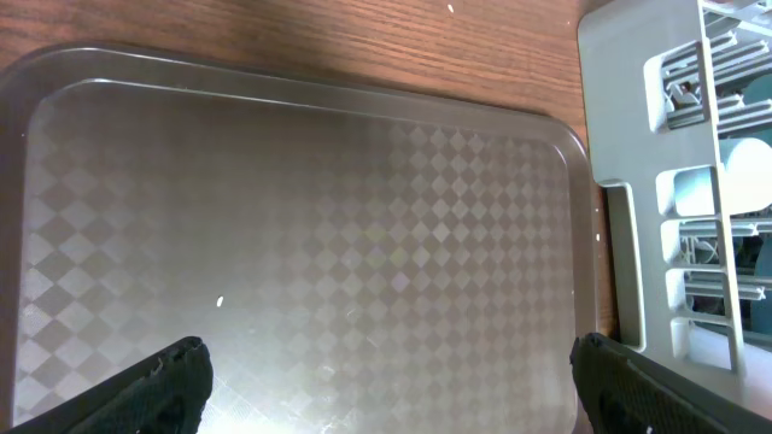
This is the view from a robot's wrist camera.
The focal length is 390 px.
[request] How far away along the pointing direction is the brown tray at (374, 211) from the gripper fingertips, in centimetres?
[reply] 17.9 centimetres
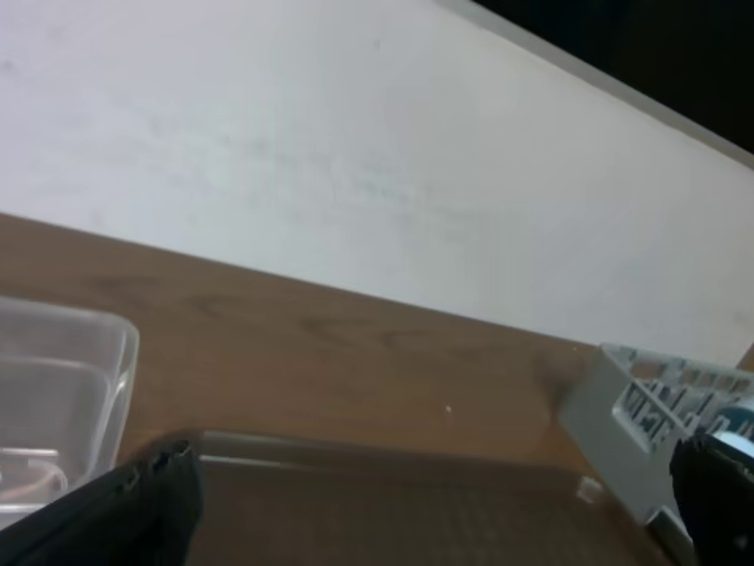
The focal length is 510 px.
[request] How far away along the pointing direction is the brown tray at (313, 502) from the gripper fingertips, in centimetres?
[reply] 17.8 centimetres
